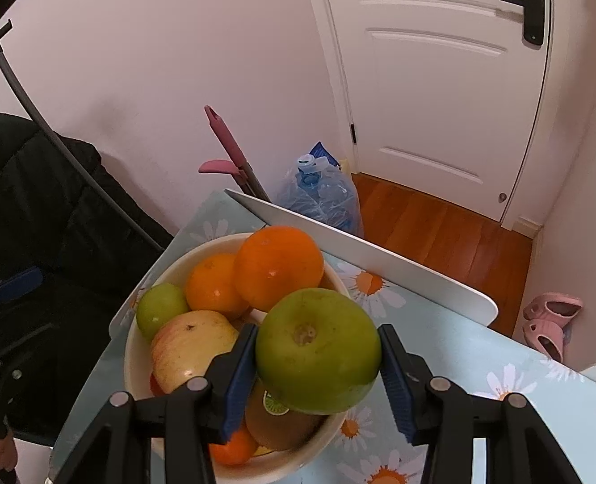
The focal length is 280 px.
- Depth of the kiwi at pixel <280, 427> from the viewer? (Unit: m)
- ~0.131 m.
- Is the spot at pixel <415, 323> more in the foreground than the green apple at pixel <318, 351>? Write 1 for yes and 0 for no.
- 0
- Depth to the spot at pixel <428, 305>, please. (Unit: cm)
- ~18.5 cm.
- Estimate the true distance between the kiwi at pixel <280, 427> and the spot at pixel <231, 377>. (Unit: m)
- ~0.081 m.
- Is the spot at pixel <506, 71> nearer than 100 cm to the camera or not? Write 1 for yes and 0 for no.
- 1
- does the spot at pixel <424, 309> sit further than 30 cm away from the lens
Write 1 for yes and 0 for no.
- 0
